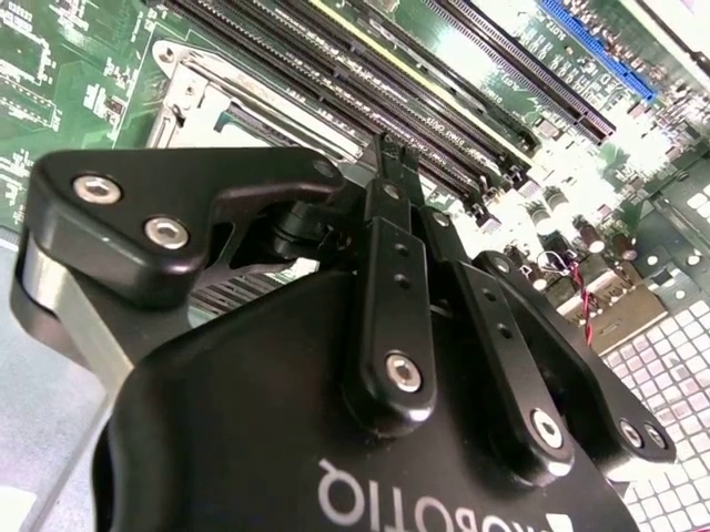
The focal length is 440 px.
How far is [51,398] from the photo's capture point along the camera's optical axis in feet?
0.57

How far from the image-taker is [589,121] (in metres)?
0.15

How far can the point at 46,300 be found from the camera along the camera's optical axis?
0.08 meters

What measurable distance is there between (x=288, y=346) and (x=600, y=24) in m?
0.14

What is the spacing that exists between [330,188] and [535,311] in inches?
2.45

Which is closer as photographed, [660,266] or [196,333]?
[196,333]

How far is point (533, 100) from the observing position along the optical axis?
15.9 centimetres

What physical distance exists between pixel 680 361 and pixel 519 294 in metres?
0.10

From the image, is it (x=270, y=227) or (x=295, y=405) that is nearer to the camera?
(x=295, y=405)

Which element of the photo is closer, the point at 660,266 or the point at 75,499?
the point at 75,499

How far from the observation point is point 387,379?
0.221 feet

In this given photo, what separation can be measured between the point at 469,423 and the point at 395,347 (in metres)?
0.02

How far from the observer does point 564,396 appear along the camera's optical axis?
103mm

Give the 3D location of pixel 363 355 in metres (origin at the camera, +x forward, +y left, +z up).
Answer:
(0.070, -0.002, -0.014)

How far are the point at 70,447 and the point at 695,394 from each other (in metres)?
0.23

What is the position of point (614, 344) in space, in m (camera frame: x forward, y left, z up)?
(0.187, -0.112, -0.034)

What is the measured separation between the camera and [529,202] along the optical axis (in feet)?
0.61

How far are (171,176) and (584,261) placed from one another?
0.605 ft

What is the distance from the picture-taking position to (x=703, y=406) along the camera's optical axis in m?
0.16

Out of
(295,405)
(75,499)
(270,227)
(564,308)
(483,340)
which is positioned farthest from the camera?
(564,308)

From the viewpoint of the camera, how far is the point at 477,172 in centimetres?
17.5

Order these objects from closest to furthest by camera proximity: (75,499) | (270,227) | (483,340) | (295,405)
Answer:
(295,405)
(483,340)
(270,227)
(75,499)

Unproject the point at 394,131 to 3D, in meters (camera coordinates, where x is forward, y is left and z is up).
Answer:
(0.168, -0.016, 0.051)
